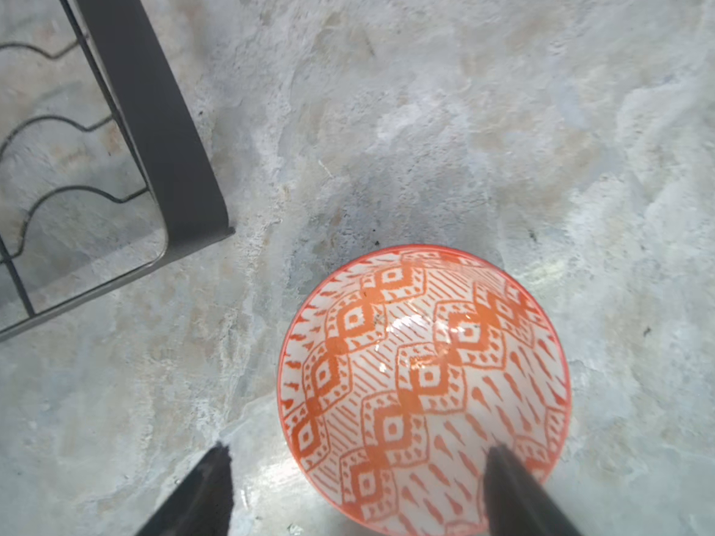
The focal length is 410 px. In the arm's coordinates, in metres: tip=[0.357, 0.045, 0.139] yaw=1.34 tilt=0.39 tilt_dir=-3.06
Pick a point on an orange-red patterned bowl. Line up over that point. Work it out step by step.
Orange-red patterned bowl: pixel (423, 369)
Where the gripper would land: (377, 342)
Error right in the image: about 0.020 m
Error up in the image: about -0.011 m
Image right, in the arm's axes = (cos(yaw), sin(yaw)) = (cos(1.34), sin(1.34)) = (0.229, 0.973)
Image up, in the arm's axes = (-sin(yaw), cos(yaw)) = (-0.973, 0.229)
Move = error right * image right + error up * image up = 0.020 * (0.229, 0.973) + (-0.011) * (-0.973, 0.229) = (0.015, 0.017) m
Target = tip + move = (0.357, 0.045) + (0.015, 0.017) = (0.372, 0.062) m
Length of the move = sqrt(0.015^2 + 0.017^2) = 0.023 m
Lined up before moving (within 0.02 m)? 0.023 >= 0.02, so no
